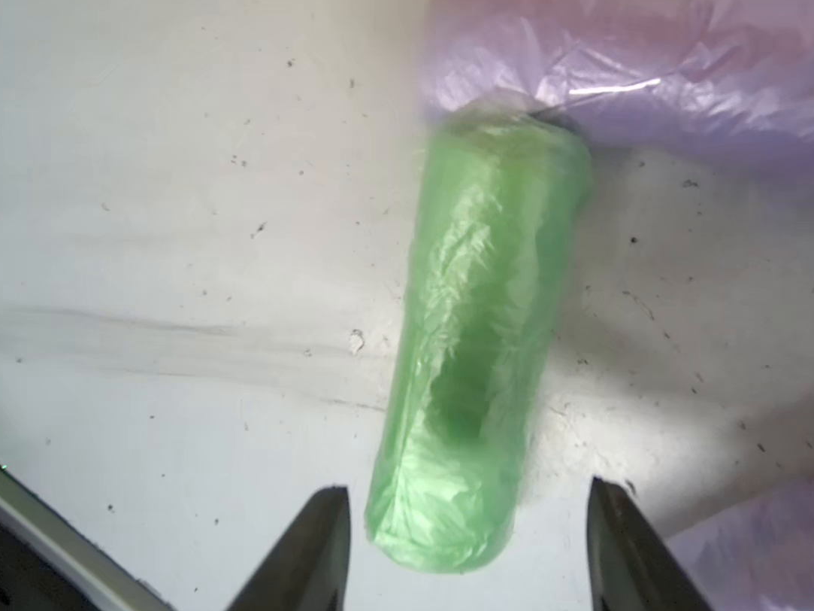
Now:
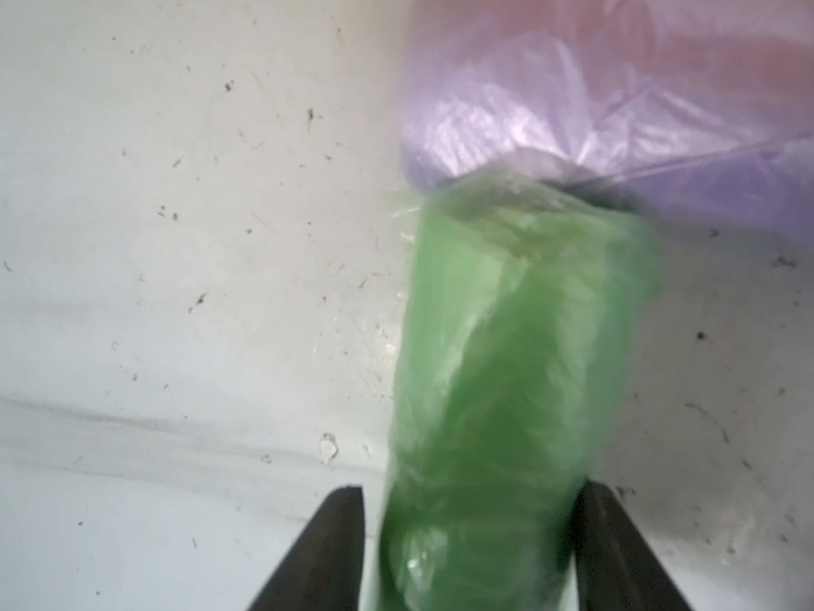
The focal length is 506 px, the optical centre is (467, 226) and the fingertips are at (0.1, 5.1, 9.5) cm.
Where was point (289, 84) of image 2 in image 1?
[336, 61]
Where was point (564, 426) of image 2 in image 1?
[525, 274]
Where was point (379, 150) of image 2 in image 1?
[402, 108]
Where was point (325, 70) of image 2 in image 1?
[363, 50]
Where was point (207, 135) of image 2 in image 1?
[272, 100]
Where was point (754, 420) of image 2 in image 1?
[671, 301]
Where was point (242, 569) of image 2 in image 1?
[283, 446]
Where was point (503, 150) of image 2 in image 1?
[487, 90]
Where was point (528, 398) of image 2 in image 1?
[502, 255]
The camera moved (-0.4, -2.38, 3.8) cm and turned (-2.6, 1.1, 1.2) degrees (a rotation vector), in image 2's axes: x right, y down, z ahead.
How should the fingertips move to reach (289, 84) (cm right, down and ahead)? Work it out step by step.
In image 1: (336, 61)
Lens distortion: small, but non-square pixels can throw off triangulation
Depth ≈ 12.0 cm
Right of the camera ≈ -4.2 cm
Down from the camera ≈ -3.1 cm
Offset = (right, down, depth) - fingertips = (-4.2, -3.1, 12.0) - (0.1, 5.1, 9.5) = (-4.3, -8.2, 2.5) cm
Between the fingers? no
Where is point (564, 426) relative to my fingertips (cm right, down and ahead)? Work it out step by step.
In image 1: (525, 274)
Lens distortion: small
Without the rotation = (525, 274) rotated by (2.6, -1.1, -1.2) degrees = (516, 250)
Parallax in y = 250 - 426 = -176 px
Pixels from centre = 250 - 226 = 24 px
Depth = (focal length * move down - pixels from centre * move ahead) / parallax = (506 * (-2.38) - 24 * 3.8) / (-176) = (-1204.28 - 91.2) / (-176) = -1295.48 / (-176) = 7.4 cm
Right of the camera ≈ 1.4 cm
Down from the camera ≈ 2.7 cm
Offset = (right, down, depth) - fingertips = (1.4, 2.7, 7.4) - (0.1, 5.1, 9.5) = (1.3, -2.4, -2.1) cm
Between the fingers? no
